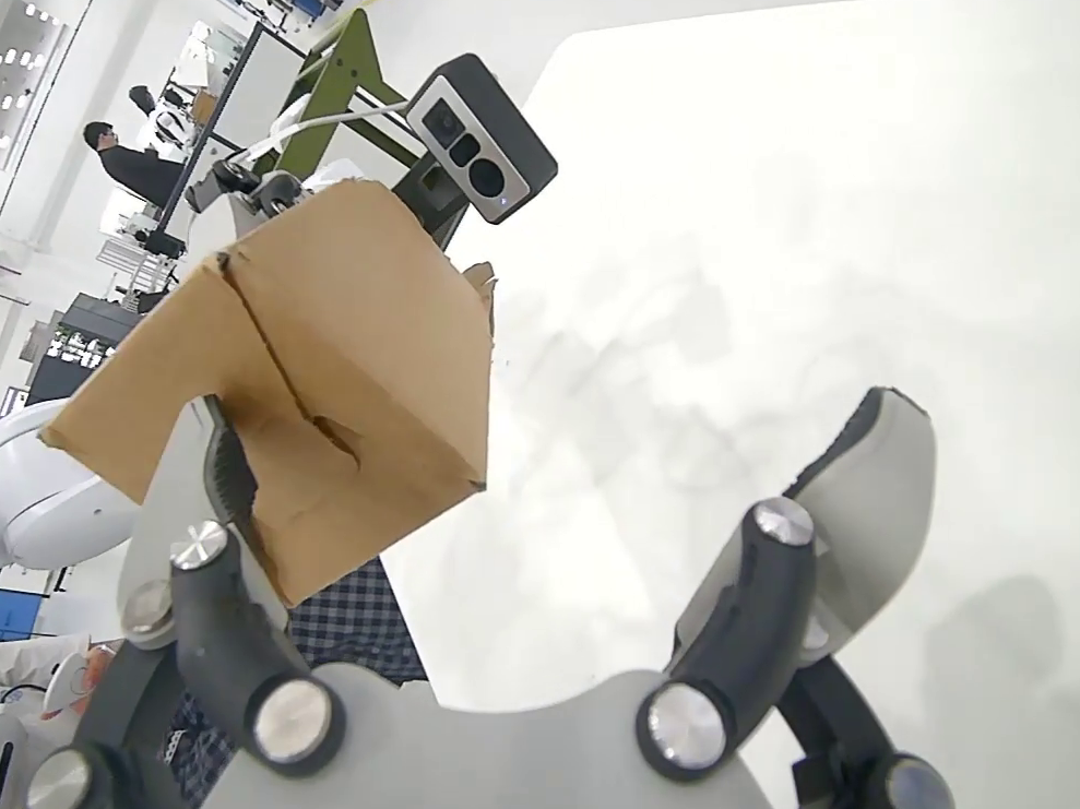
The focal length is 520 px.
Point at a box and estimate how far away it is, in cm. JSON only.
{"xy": [336, 335], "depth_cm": 12.0}
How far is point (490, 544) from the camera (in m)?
0.426
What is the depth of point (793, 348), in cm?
29.2
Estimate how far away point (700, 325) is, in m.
0.344
